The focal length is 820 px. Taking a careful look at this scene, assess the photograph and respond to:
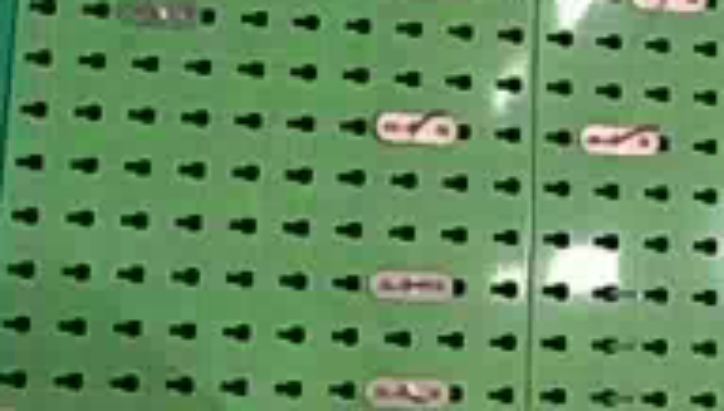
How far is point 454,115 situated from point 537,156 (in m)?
0.090

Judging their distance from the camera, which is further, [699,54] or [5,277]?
[699,54]

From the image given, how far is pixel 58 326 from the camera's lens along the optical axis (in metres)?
0.746

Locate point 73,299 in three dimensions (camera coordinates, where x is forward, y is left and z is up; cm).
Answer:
(74.8, 26.3, -8.7)

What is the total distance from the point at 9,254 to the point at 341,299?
12.03 inches

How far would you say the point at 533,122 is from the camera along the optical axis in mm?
790

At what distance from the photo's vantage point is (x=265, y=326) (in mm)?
754

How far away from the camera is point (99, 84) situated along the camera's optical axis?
77.4cm

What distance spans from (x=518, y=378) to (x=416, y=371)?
0.318 feet

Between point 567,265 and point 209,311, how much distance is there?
0.341 meters

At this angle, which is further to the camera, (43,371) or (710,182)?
(710,182)

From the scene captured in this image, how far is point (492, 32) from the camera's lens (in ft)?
2.620

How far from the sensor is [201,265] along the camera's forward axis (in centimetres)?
75.7

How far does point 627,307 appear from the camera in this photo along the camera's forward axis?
0.772 meters

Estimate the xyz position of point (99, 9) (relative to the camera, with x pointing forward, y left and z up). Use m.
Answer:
(0.799, 0.252, 0.188)

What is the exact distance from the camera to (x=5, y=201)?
2.479 feet

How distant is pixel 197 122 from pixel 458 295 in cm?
30.2

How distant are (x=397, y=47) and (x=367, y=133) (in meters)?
0.090

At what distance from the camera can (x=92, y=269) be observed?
0.751 metres

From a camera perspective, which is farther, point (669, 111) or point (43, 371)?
point (669, 111)

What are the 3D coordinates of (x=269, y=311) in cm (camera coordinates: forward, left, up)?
(75.6, 8.5, -9.9)
